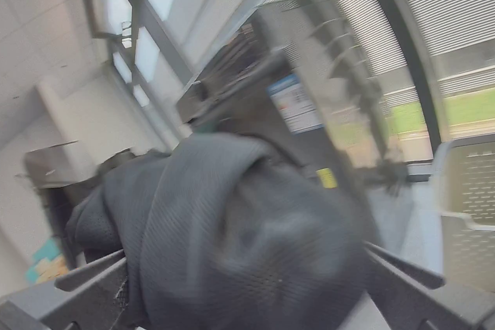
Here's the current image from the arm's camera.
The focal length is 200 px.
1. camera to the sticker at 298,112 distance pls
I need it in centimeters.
Its depth is about 36.3 centimeters.
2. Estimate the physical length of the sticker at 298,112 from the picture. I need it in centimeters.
I'd guess 10.7 centimeters.
